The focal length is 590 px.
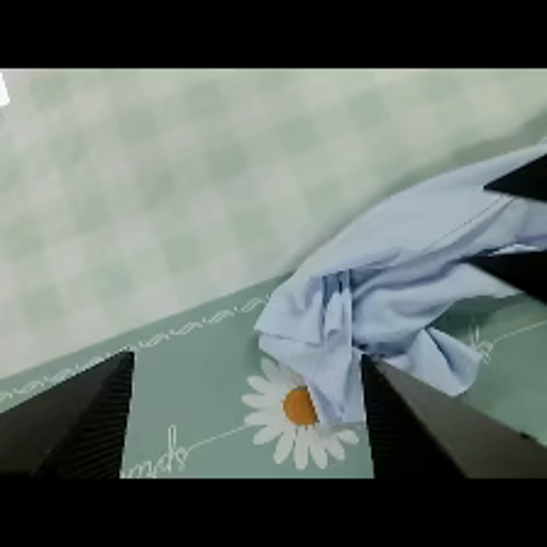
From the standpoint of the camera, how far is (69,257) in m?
0.615

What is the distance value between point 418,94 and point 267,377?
332 millimetres

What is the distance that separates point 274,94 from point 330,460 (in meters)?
0.380

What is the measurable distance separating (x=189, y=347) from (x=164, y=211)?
145 mm

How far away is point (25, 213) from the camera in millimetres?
627

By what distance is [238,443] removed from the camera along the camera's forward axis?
57.2 centimetres

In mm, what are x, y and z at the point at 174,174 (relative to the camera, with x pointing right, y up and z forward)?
(-85, 114, 619)

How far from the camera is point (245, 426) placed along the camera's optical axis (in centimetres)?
57.3

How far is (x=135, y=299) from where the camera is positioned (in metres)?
0.602

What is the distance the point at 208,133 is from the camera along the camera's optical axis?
0.623 metres

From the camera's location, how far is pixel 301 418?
1.869 feet

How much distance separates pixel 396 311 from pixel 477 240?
0.107 m

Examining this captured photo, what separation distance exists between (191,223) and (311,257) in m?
0.129

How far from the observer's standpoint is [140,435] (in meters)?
0.582

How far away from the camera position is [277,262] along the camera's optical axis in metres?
0.595

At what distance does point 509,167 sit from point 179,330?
1.210 ft

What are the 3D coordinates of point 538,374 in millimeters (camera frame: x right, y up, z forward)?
(268, -87, 555)

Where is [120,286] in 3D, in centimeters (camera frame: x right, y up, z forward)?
(-13.8, -0.4, 60.5)
